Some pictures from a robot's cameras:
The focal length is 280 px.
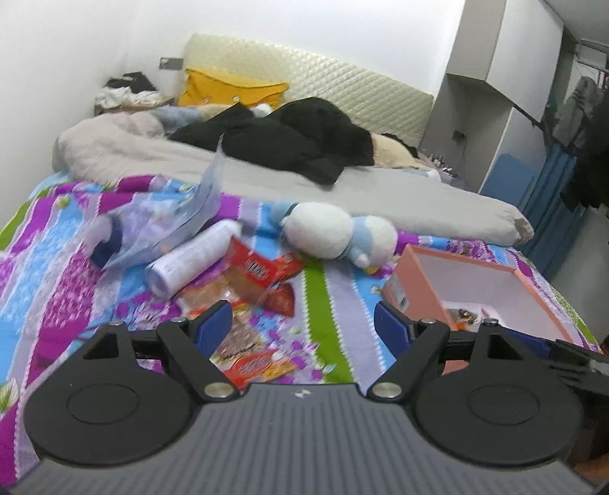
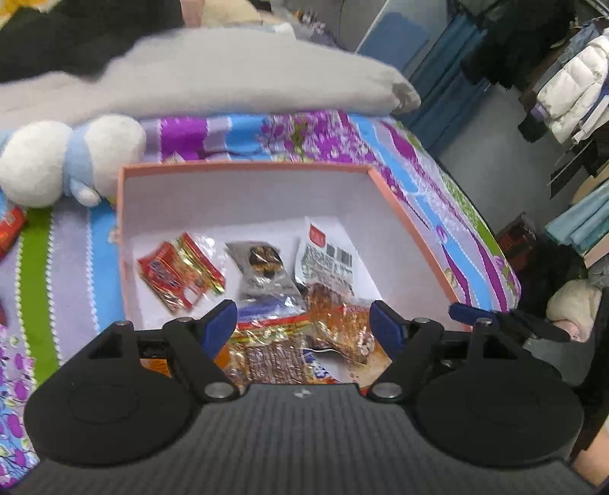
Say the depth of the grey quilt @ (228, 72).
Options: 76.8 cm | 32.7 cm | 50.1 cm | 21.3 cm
50.1 cm

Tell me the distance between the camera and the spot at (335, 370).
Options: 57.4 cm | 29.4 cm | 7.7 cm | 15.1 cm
29.4 cm

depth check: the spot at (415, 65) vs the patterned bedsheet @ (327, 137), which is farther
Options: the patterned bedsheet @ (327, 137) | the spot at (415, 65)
the spot at (415, 65)

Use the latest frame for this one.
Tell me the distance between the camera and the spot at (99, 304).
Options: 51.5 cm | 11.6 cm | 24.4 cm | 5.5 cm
24.4 cm

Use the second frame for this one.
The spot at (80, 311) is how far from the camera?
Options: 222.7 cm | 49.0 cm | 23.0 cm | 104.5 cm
23.0 cm

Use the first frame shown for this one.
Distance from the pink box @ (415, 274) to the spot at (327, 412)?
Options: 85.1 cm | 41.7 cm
41.7 cm

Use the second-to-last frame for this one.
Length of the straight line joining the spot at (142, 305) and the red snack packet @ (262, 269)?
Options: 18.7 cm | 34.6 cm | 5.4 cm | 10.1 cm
18.7 cm

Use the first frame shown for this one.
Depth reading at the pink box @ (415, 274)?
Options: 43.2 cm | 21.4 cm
43.2 cm

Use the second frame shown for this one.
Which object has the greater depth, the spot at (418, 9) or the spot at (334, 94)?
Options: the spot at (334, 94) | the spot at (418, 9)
the spot at (418, 9)

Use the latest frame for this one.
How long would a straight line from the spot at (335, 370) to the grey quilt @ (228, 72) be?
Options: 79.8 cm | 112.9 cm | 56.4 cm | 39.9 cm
56.4 cm

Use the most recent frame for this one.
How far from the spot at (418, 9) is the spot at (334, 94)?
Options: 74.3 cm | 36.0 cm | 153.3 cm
153.3 cm

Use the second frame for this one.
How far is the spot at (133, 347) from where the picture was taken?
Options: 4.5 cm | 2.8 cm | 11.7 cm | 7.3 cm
7.3 cm

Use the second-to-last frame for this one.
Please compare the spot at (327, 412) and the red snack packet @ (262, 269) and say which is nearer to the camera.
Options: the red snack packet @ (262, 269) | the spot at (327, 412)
the spot at (327, 412)

